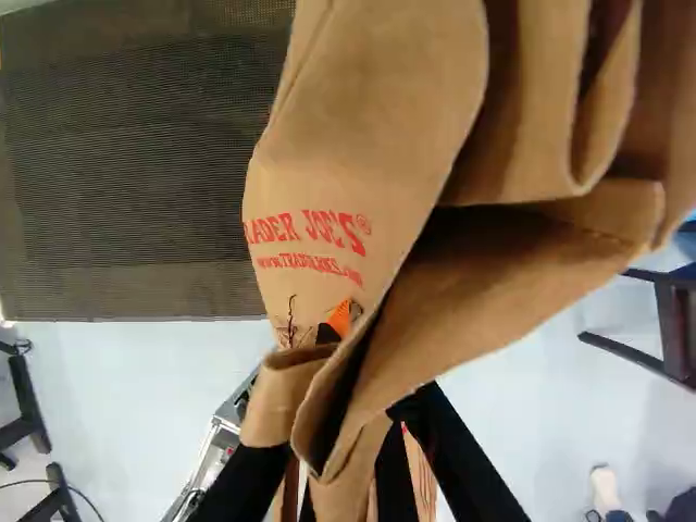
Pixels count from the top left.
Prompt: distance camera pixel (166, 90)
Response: Pixel (166, 90) sits about 457mm away.

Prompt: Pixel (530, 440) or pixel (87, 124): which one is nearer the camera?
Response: Pixel (87, 124) sits closer.

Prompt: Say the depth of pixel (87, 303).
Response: 537mm or so.

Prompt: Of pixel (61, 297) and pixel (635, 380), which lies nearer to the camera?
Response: That would be pixel (61, 297).

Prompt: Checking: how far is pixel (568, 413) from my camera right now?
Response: It's 1189mm away.

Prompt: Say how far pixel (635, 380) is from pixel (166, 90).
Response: Approximately 1931mm.

